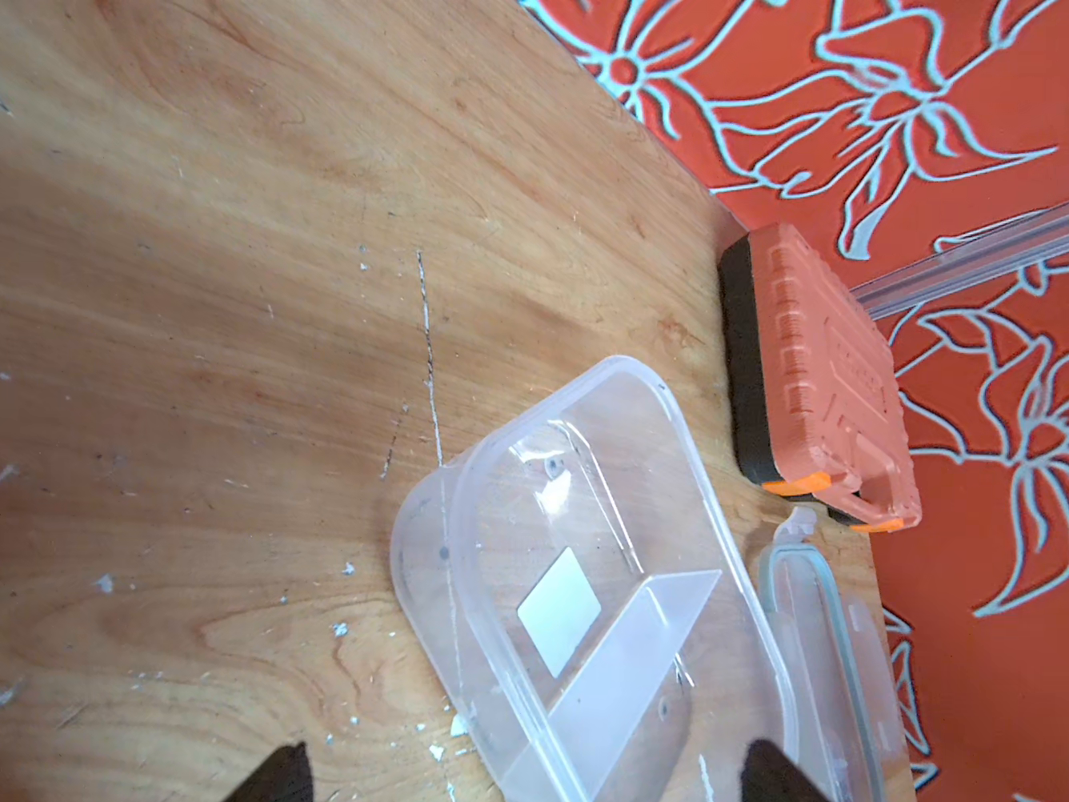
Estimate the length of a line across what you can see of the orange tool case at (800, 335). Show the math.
Real size ≈ 21.8 cm
Edges: (779, 224), (835, 518)
Size in the image = √((835 - 779)² + (518 - 224)²) = 299 px
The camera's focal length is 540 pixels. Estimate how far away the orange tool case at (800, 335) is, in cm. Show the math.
Depth = focal length · real size / size in the image = 540 · 21.8 / 299 = 39.4 cm
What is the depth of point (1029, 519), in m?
0.550
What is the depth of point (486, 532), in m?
0.224
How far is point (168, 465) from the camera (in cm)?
15.1
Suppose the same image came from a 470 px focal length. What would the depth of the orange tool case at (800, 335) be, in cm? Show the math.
Depth = focal length · real size / size in the image = 470 · 21.8 / 299 = 34.3 cm
